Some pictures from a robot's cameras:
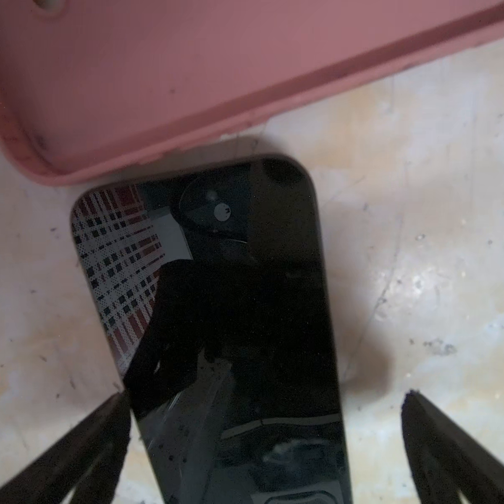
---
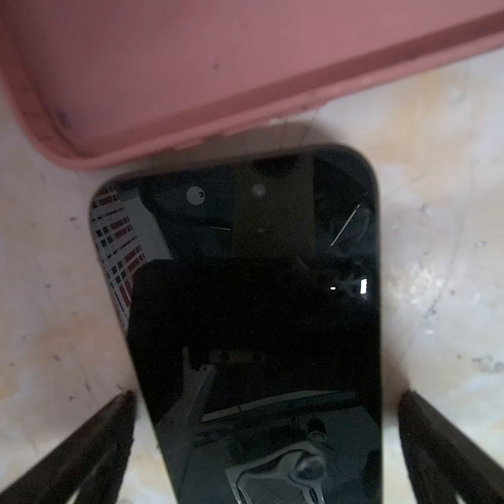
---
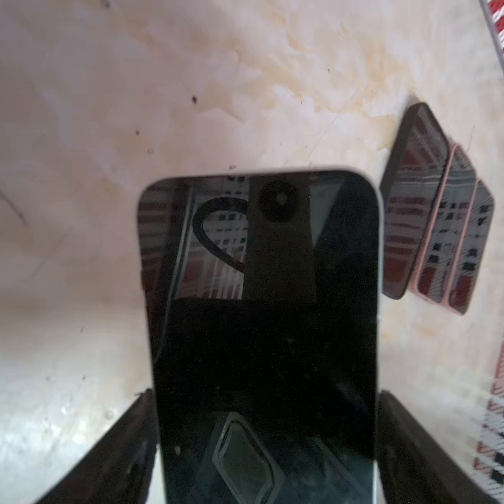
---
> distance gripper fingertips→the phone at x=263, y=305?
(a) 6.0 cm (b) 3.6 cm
(b)
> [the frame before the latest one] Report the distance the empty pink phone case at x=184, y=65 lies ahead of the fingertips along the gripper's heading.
1.9 cm
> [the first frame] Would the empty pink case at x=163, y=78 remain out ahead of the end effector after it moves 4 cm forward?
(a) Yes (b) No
(b)
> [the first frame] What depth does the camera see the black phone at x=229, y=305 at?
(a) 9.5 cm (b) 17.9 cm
(a)
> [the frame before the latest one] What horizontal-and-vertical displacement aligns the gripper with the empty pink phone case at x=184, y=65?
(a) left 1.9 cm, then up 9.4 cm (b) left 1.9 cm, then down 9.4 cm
(a)
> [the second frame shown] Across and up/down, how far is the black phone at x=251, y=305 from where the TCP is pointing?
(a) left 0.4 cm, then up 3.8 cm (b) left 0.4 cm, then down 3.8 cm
(a)
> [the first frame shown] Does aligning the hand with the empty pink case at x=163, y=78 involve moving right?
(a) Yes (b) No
(b)
